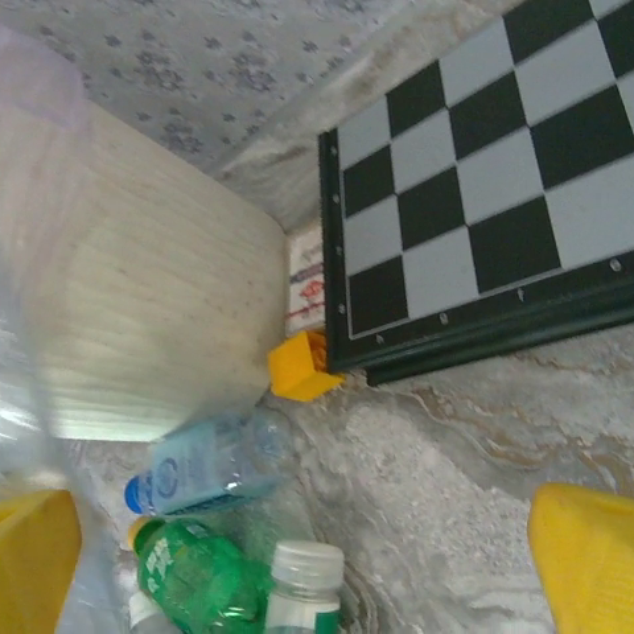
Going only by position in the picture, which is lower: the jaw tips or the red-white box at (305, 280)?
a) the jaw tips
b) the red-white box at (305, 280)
a
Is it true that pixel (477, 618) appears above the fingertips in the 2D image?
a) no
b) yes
a
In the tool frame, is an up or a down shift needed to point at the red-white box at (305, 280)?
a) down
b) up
a
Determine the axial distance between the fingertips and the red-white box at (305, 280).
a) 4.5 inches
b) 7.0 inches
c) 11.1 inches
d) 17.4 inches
c
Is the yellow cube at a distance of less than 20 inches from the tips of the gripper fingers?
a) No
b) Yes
b
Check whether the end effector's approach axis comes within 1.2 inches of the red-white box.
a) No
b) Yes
a
